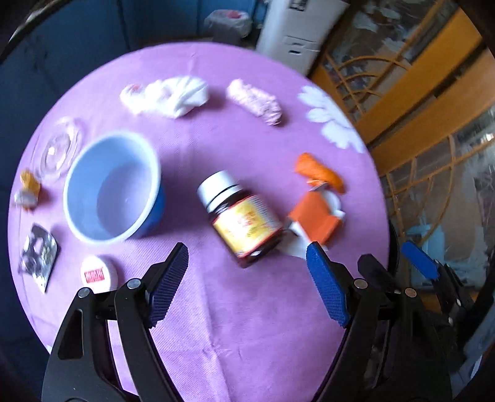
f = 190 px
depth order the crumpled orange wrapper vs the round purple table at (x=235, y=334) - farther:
the crumpled orange wrapper
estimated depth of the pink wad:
18 cm
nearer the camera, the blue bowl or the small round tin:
the small round tin
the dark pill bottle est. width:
4 cm
